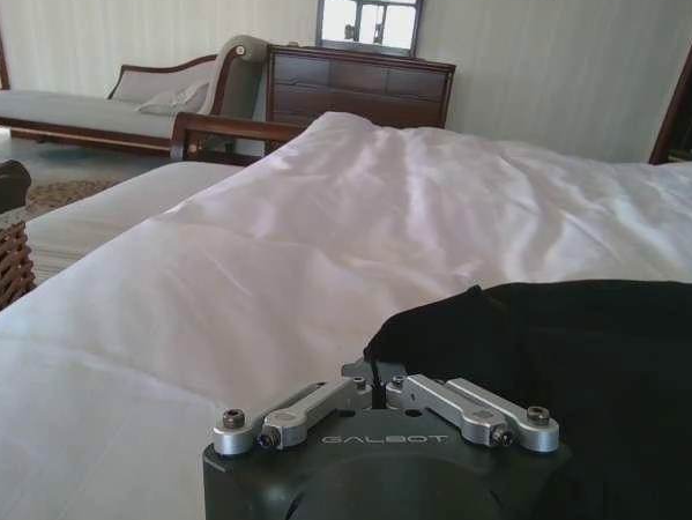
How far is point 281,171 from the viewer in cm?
61.2

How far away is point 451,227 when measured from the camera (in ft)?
1.734

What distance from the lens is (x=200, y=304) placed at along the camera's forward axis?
0.256m

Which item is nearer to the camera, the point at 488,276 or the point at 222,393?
the point at 222,393

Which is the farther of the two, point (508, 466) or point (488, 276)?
point (488, 276)

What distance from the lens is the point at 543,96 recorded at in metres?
3.117

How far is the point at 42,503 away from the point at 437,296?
0.889 feet

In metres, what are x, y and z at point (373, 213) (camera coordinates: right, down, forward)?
(0.033, -0.055, 0.542)

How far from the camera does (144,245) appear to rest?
0.305 meters

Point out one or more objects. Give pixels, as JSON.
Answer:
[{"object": "black cloth", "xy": [552, 364]}]

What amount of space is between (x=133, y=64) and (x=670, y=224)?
3.533 metres

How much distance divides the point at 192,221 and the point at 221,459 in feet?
0.974

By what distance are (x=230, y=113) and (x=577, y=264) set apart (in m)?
2.667

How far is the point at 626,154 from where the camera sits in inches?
125.93

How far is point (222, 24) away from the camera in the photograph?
310.3 cm

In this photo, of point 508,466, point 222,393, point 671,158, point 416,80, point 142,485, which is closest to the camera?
point 508,466

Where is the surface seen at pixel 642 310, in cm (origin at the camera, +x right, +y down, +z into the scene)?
(20.7, 3.5, 31.5)

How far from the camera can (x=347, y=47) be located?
121.19 inches
